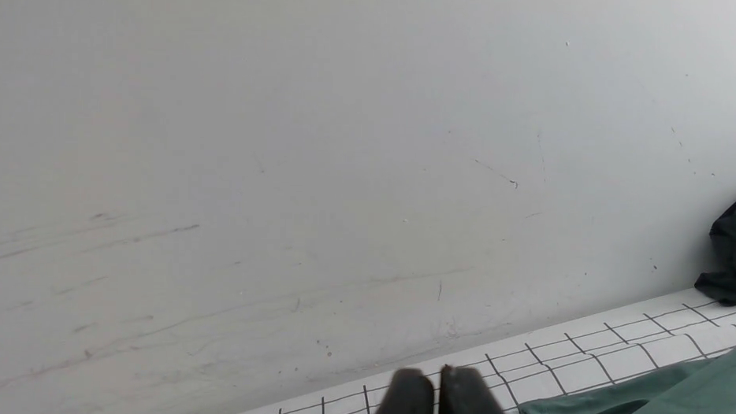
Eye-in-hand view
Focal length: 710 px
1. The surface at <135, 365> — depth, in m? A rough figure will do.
~0.81 m
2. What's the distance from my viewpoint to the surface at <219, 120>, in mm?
~762 mm
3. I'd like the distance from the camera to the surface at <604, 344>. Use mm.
~751 mm
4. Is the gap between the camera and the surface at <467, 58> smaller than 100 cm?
Yes
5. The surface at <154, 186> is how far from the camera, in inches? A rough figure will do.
~30 in
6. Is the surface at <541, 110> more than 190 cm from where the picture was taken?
No
